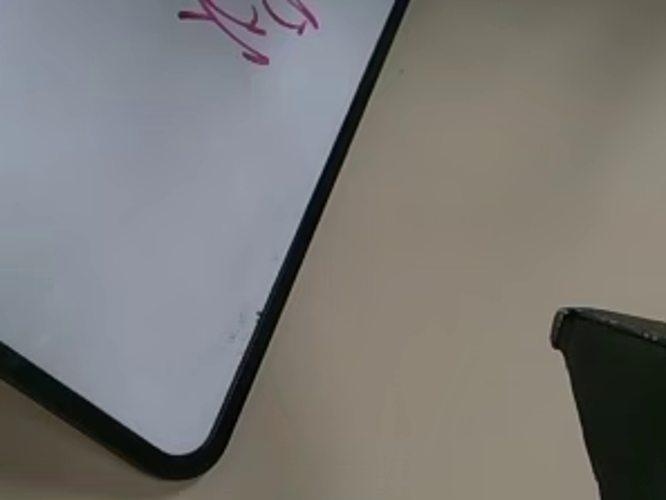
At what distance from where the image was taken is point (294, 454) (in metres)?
0.186

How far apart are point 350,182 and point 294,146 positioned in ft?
0.071

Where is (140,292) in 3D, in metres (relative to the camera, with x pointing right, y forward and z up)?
(-0.039, 0.174, -0.009)

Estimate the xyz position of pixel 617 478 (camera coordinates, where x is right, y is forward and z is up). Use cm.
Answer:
(2.9, 9.6, -2.4)

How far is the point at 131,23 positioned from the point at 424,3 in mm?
111

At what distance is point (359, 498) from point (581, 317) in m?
0.091

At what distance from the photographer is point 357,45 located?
0.797ft

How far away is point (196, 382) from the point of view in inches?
6.97

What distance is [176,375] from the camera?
17.4 centimetres

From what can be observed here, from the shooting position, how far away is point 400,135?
0.798 feet

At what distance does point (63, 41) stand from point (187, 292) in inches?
2.32

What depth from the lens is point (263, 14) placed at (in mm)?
223

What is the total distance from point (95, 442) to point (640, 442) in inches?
4.64

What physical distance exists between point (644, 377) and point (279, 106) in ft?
0.460

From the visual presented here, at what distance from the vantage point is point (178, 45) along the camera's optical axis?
0.660ft

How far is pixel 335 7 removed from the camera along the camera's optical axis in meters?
0.242

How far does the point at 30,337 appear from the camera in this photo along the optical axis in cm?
15.6

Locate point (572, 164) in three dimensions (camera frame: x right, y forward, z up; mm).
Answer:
(62, 246, 22)
